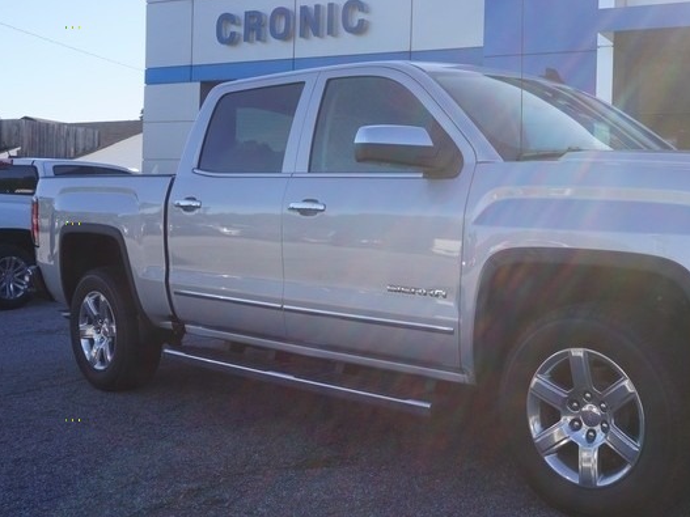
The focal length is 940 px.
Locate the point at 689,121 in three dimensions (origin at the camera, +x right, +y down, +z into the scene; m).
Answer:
(6.63, -2.67, 17.57)

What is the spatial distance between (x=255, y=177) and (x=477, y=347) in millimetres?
1802

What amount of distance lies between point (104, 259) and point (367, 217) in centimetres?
274

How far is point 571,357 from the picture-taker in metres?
3.56

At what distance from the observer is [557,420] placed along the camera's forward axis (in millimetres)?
3695

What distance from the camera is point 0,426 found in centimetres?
557

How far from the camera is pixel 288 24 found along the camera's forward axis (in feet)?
64.2

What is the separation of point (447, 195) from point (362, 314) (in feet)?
2.43

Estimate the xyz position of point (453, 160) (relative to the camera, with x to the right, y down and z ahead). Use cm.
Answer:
(47, -43, 410)

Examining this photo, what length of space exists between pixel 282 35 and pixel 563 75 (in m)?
6.80

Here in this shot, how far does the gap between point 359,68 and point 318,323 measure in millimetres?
1316

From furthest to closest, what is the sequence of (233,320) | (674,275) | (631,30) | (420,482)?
(631,30), (233,320), (420,482), (674,275)

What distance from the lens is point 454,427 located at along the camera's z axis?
518cm

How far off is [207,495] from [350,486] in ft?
2.01

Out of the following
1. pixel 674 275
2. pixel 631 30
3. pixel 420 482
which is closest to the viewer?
pixel 674 275

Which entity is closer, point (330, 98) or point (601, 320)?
point (601, 320)

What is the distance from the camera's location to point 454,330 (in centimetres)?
404

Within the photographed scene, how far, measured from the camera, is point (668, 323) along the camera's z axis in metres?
3.42

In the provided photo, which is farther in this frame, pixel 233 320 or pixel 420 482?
pixel 233 320

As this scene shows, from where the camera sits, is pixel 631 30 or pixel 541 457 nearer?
pixel 541 457

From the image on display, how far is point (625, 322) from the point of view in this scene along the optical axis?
3.44 m

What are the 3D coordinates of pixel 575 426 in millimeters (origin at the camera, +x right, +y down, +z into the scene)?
(894, 653, 3586)

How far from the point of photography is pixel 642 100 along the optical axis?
54.8ft
